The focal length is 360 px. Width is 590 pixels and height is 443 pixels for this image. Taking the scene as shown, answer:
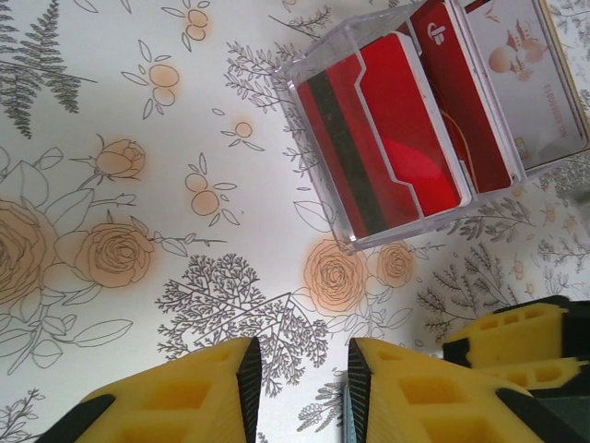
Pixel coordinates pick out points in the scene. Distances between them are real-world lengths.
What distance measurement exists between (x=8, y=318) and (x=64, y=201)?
0.150ft

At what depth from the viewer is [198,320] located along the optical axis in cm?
15.6

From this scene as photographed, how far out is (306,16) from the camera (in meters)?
0.207

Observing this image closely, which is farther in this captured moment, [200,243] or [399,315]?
[399,315]

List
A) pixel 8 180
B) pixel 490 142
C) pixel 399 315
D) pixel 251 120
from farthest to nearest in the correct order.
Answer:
pixel 399 315, pixel 251 120, pixel 490 142, pixel 8 180

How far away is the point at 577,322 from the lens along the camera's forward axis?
0.170 meters

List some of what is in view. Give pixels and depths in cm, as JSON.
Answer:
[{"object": "table", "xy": [110, 92], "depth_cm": 15.2}, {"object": "box", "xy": [351, 38], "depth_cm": 16.7}, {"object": "cards", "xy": [406, 137], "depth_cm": 16.8}]

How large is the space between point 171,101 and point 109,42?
0.113ft

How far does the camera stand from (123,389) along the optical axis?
6.4cm

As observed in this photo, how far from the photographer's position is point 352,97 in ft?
0.568

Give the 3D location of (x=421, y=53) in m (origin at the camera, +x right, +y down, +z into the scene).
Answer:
(0.058, -0.080, 0.168)

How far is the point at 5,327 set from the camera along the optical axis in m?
0.125

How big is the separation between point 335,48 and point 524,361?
18.5 cm

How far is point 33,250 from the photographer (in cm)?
13.2

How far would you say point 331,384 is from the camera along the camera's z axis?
7.13 inches

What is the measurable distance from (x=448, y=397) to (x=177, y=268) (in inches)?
4.72

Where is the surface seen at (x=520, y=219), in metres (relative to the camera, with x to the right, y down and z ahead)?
(0.172, -0.002, 0.275)

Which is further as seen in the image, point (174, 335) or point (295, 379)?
point (295, 379)
